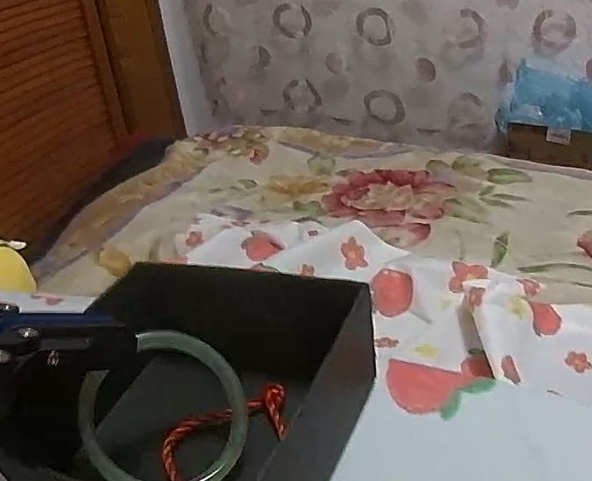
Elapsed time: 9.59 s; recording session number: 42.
depth from camera for the floral bed at (x=451, y=188)
Measure in mm. -> 1103 mm
Which is closer to the camera if you compare the spot at (x=401, y=464) and the spot at (x=508, y=34)? -> the spot at (x=401, y=464)
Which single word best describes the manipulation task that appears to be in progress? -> Grasping
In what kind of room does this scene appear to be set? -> A bedroom
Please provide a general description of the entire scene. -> In the foreground, a dark gripper is positioned at a pale green ring beside an open black box, within which a red cord is visible. Behind the box lie a white cloth printed with red fruit and flowers and a broad surface covered in floral fabric. A wall with a circular pattern and brown slatted woodwork are visible in the background.
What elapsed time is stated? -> 9.59 s
